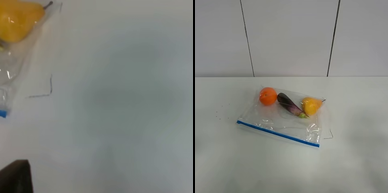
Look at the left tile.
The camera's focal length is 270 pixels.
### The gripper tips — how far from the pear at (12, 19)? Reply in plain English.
The pear at (12, 19) sits 412 mm from the gripper's fingertips.

